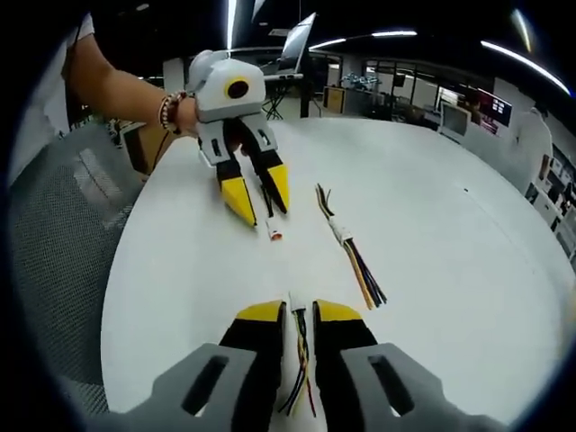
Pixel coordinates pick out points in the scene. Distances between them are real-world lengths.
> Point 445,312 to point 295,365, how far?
134 mm
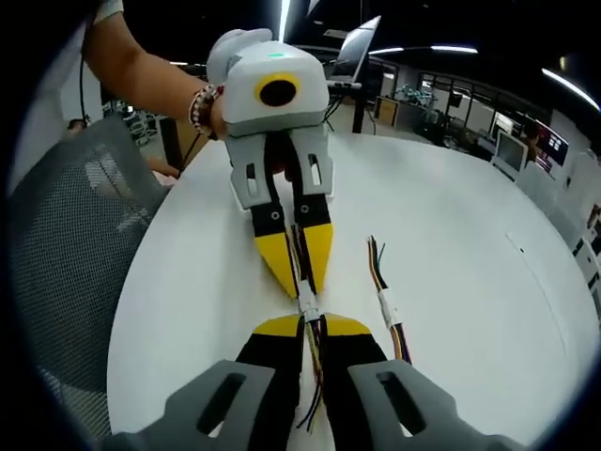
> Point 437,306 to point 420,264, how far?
51 mm
